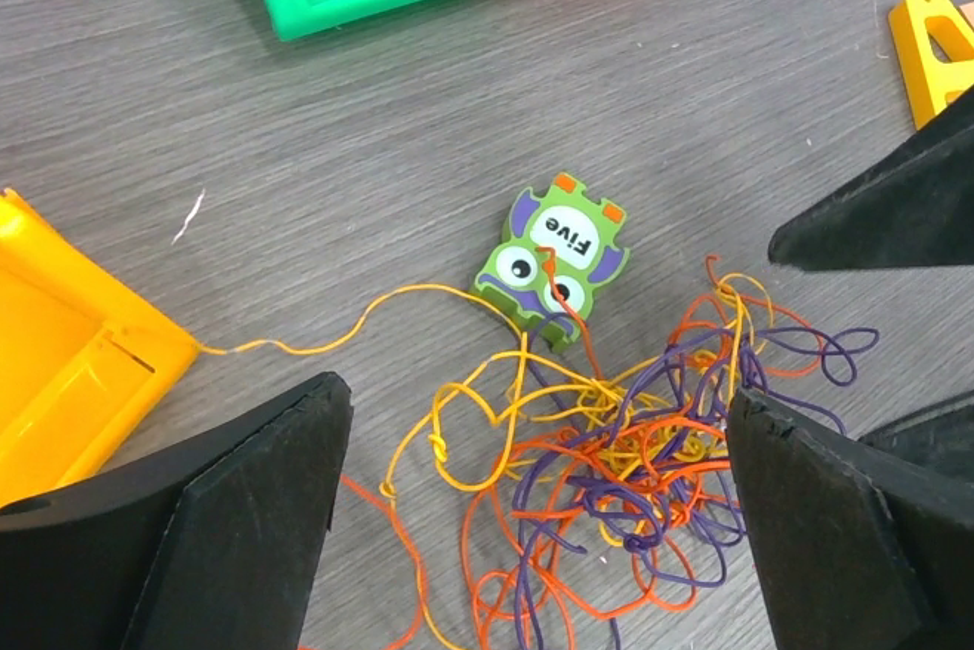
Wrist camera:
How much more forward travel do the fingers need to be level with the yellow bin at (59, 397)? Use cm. 2.0 cm
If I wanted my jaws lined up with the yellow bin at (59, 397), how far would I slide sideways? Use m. 0.140 m left
